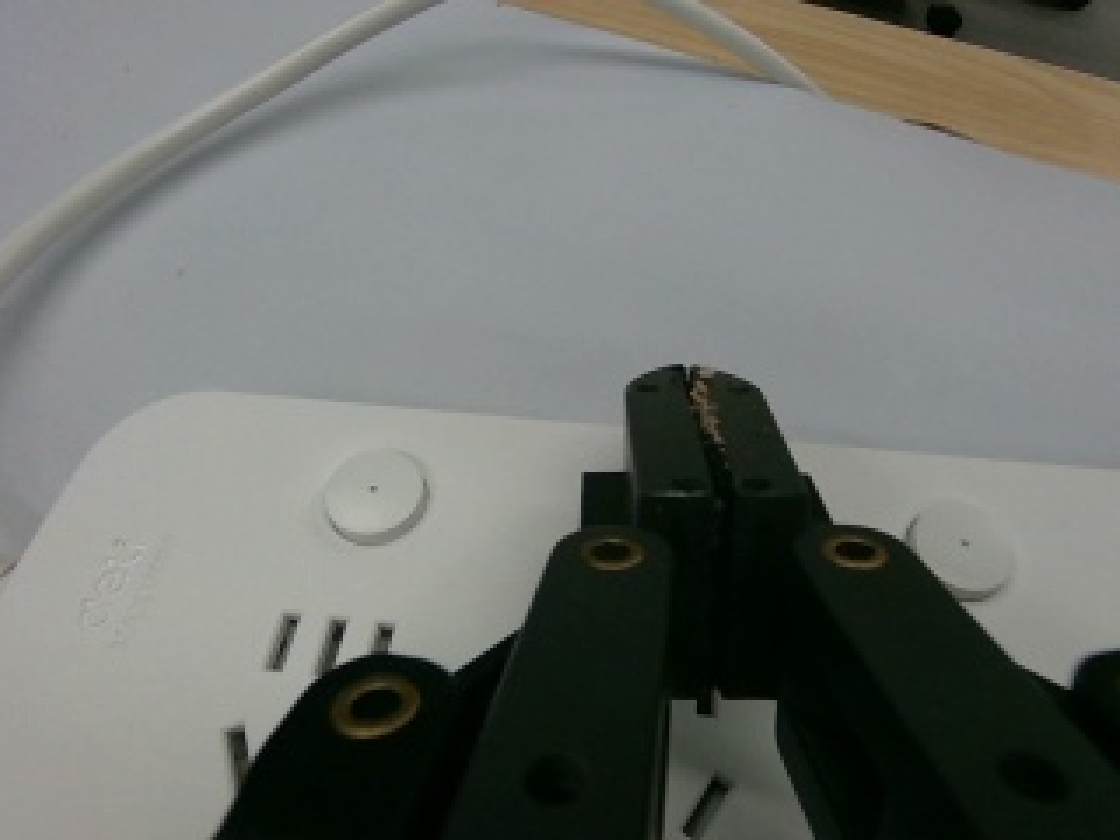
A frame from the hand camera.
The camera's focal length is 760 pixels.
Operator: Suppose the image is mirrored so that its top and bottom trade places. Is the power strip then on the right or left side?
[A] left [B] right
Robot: A
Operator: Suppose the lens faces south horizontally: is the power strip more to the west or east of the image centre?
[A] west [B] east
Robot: B
